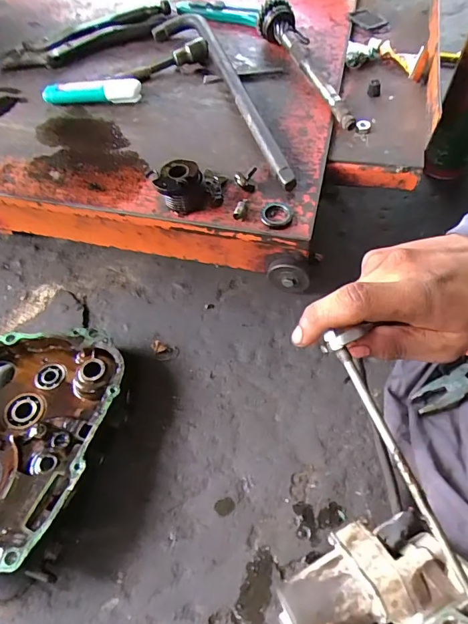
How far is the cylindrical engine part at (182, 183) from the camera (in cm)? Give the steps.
Edges: (179, 159), (179, 214)
Actual size across the line of sight ≈ 4.7 cm
Size in pixels = 214 - 159 = 55 px
Focal length ≈ 420 px
Distance = focal length · actual size / size in pixels = 420 · 4.7 / 55 = 35.9 cm
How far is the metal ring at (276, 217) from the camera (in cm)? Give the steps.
Edges: (260, 216), (293, 216)
Actual size across the line of sight ≈ 2.8 cm
Size in pixels = 293 - 260 = 33 px
Distance = focal length · actual size / size in pixels = 420 · 2.8 / 33 = 35.6 cm
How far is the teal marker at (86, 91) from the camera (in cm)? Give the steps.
Edges: (42, 93), (141, 90)
Actual size across the line of sight ≈ 10.6 cm
Size in pixels = √((141 - 42)² + (93 - 90)²) = 99 px
Distance = focal length · actual size / size in pixels = 420 · 10.6 / 99 = 45.0 cm
